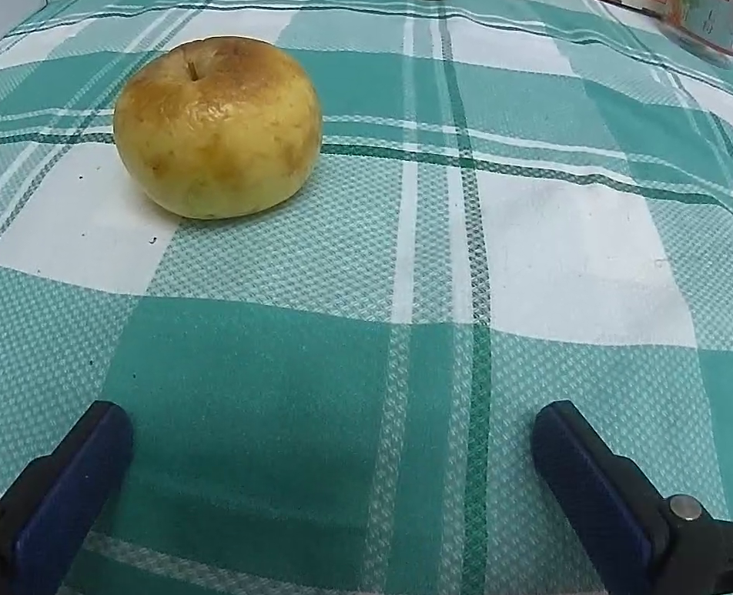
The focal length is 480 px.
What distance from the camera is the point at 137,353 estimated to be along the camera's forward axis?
0.12 metres

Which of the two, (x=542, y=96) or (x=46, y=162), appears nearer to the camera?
(x=46, y=162)

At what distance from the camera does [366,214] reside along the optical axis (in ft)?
0.52

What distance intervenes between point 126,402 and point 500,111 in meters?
0.20

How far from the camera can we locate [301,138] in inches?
5.26

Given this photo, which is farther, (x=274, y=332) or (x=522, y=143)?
(x=522, y=143)

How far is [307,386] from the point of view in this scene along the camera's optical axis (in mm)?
118

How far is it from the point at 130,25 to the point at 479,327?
31.9 centimetres

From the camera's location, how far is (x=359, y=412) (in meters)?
0.12

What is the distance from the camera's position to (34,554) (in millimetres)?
55

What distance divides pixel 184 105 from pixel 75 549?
0.367 ft

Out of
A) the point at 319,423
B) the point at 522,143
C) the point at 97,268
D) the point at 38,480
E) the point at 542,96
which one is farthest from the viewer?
the point at 542,96

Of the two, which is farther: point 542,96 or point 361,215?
point 542,96

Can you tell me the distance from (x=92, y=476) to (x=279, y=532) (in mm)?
42

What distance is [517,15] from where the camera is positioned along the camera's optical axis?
0.999 ft

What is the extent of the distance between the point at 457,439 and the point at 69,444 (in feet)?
0.29

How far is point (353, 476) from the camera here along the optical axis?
0.343ft

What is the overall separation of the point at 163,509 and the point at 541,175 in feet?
0.57

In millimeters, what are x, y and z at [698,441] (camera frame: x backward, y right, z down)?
(-110, 99, 44)

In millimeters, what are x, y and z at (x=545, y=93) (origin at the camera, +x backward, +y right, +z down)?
(-222, 96, -106)

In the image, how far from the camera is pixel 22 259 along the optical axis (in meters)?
0.14

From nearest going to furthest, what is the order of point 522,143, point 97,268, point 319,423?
point 319,423
point 97,268
point 522,143

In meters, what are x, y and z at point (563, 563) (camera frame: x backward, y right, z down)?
(-0.092, 0.047, 0.063)
